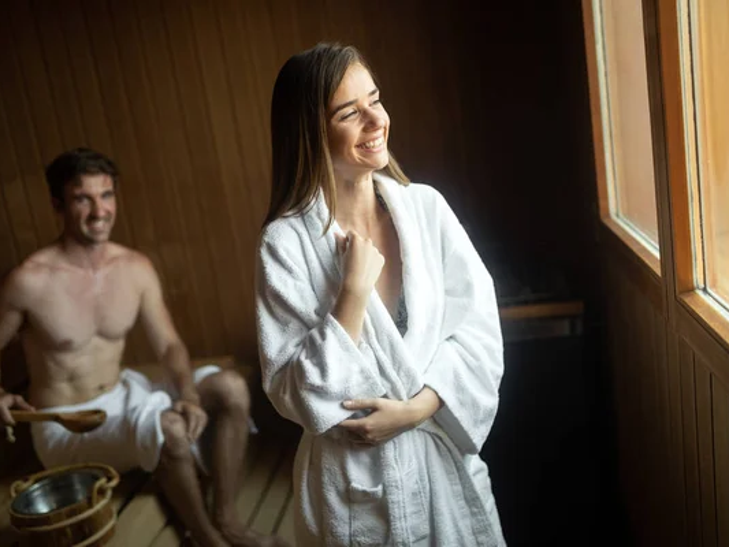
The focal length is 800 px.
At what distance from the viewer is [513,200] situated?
7.68 ft

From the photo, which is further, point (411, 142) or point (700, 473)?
point (411, 142)

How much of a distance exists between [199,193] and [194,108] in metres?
0.26

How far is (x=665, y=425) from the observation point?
1539 mm

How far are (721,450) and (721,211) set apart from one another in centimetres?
36

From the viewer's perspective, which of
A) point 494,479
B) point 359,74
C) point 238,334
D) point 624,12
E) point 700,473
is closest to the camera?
point 359,74

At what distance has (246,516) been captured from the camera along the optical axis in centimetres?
213

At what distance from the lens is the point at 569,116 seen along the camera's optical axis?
2262 mm

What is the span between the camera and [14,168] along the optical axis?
2.45 metres

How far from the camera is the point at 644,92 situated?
1580mm

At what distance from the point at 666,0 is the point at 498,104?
1.10 m

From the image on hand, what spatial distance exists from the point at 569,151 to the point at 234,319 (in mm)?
1138

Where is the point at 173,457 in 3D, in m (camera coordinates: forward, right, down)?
(1.99, -0.48, 0.46)

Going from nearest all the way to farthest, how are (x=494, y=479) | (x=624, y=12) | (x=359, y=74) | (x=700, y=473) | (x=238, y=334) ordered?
1. (x=359, y=74)
2. (x=700, y=473)
3. (x=624, y=12)
4. (x=494, y=479)
5. (x=238, y=334)

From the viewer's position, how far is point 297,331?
3.76 feet

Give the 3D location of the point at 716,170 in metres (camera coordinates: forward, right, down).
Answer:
(1.22, 0.53, -0.16)

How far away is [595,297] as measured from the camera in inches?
88.5

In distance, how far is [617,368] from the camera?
198 centimetres

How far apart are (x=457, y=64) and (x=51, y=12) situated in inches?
47.0

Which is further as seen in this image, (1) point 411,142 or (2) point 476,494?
(1) point 411,142

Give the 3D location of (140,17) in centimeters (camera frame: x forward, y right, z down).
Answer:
(231, -65, -74)

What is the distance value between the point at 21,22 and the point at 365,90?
1.65 m
